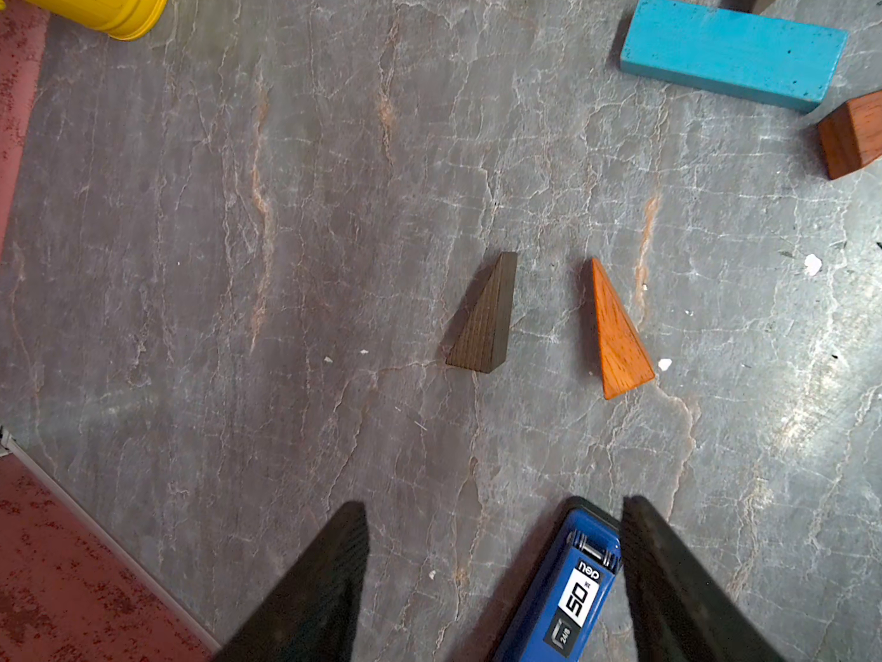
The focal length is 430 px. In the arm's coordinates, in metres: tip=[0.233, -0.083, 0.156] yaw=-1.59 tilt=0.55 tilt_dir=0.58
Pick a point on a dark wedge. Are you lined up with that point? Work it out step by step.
Dark wedge: at (486, 321)
Spot straight below the gripper: (584, 369)
Gap right in the picture: about -0.046 m
Gap up in the picture: about 0.027 m
Picture right, in the arm's axes = (cos(yaw), sin(yaw)) = (cos(-1.59), sin(-1.59)) = (-0.019, -1.000)
Picture up, in the arm's axes = (-sin(yaw), cos(yaw)) = (1.000, -0.019)
Move = gap right * picture right + gap up * picture up = -0.046 * (-0.019, -1.000) + 0.027 * (1.000, -0.019) = (0.028, 0.045) m
New position = tip + move = (0.233, -0.083) + (0.028, 0.045) = (0.261, -0.038) m
Length of the move = sqrt(0.028^2 + 0.045^2) = 0.053 m
Lined up (within 0.02 m)? 0.053 >= 0.02, so no
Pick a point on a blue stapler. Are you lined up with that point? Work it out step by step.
Blue stapler: at (574, 586)
Spot straight below the gripper: (584, 369)
Gap right in the picture: about 0.001 m
Gap up in the picture: about -0.088 m
Picture right, in the arm's axes = (cos(yaw), sin(yaw)) = (cos(-1.59), sin(-1.59)) = (-0.019, -1.000)
Picture up, in the arm's axes = (-sin(yaw), cos(yaw)) = (1.000, -0.019)
Move = gap right * picture right + gap up * picture up = 0.001 * (-0.019, -1.000) + (-0.088) * (1.000, -0.019) = (-0.088, 0.001) m
New position = tip + move = (0.233, -0.083) + (-0.088, 0.001) = (0.145, -0.082) m
Length of the move = sqrt((-0.088)^2 + 0.001^2) = 0.088 m
Lined up (within 0.02 m)? 0.088 >= 0.02, so no
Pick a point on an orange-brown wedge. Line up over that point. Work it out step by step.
Orange-brown wedge: at (618, 334)
Spot straight below the gripper: (584, 369)
Gap right in the picture: about 0.021 m
Gap up in the picture: about 0.023 m
Picture right, in the arm's axes = (cos(yaw), sin(yaw)) = (cos(-1.59), sin(-1.59)) = (-0.019, -1.000)
Picture up, in the arm's axes = (-sin(yaw), cos(yaw)) = (1.000, -0.019)
Move = gap right * picture right + gap up * picture up = 0.021 * (-0.019, -1.000) + 0.023 * (1.000, -0.019) = (0.023, -0.021) m
New position = tip + move = (0.233, -0.083) + (0.023, -0.021) = (0.256, -0.104) m
Length of the move = sqrt(0.023^2 + (-0.021)^2) = 0.031 m
Lined up before the move (within 0.02 m)? 0.031 >= 0.02, so no
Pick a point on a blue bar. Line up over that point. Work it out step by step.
Blue bar: at (733, 54)
Spot straight below the gripper: (584, 369)
Gap right in the picture: about 0.070 m
Gap up in the picture: about 0.142 m
Picture right, in the arm's axes = (cos(yaw), sin(yaw)) = (cos(-1.59), sin(-1.59)) = (-0.019, -1.000)
Picture up, in the arm's axes = (-sin(yaw), cos(yaw)) = (1.000, -0.019)
Move = gap right * picture right + gap up * picture up = 0.070 * (-0.019, -1.000) + 0.142 * (1.000, -0.019) = (0.141, -0.073) m
New position = tip + move = (0.233, -0.083) + (0.141, -0.073) = (0.374, -0.156) m
Length of the move = sqrt(0.141^2 + (-0.073)^2) = 0.159 m
Lined up before the move (within 0.02 m)? 0.159 >= 0.02, so no
